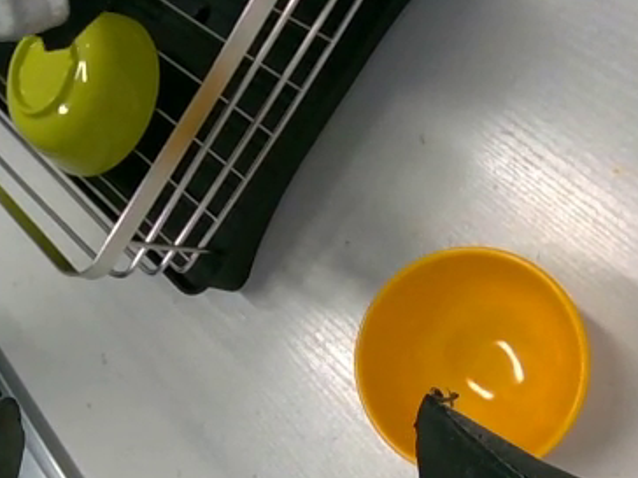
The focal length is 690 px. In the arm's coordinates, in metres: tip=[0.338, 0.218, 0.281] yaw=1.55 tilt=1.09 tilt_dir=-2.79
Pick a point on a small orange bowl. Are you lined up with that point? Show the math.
Small orange bowl: at (474, 324)
Going straight down, the gripper lands at: (513, 407)
Offset right in the picture ≈ -0.018 m
Offset up in the picture ≈ 0.044 m
Picture right, in the arm's axes = (cos(yaw), sin(yaw)) = (cos(1.55), sin(1.55)) = (0.021, 1.000)
Picture up, in the arm's axes = (-sin(yaw), cos(yaw)) = (-1.000, 0.021)
Move = offset right × picture right + offset up × picture up = -0.018 × (0.021, 1.000) + 0.044 × (-1.000, 0.021) = (-0.044, -0.017) m
New position = tip + move = (0.338, 0.218) + (-0.044, -0.017) = (0.294, 0.201) m
Distance to move = √((-0.044)² + (-0.017)²) = 0.047 m
Lined up (within 0.02 m)? 0.047 ≥ 0.02, so no
